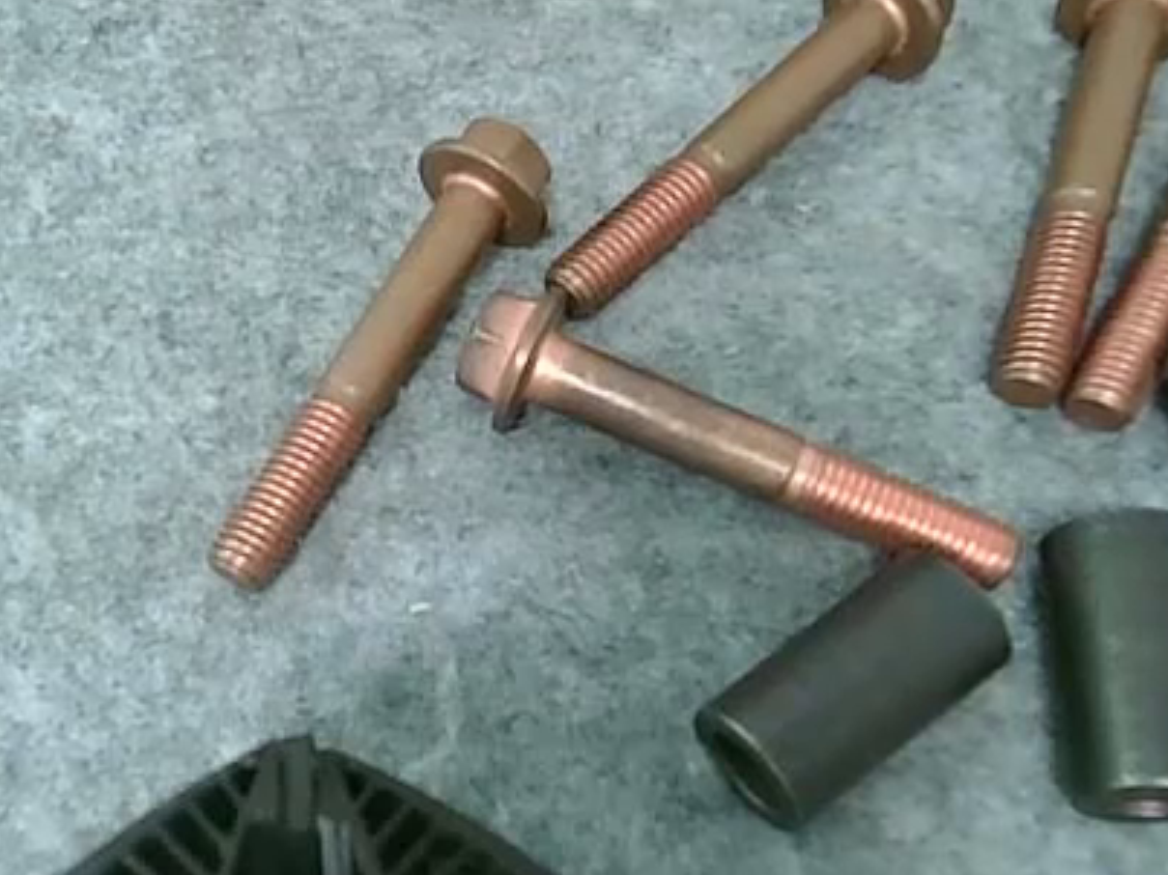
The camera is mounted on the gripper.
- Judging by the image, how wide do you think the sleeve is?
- Around 1.7cm, I'd say.
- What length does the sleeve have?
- 3.7cm.
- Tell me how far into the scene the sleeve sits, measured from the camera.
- Roughly 15.0cm.
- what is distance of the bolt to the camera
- Estimated at 17.9cm.
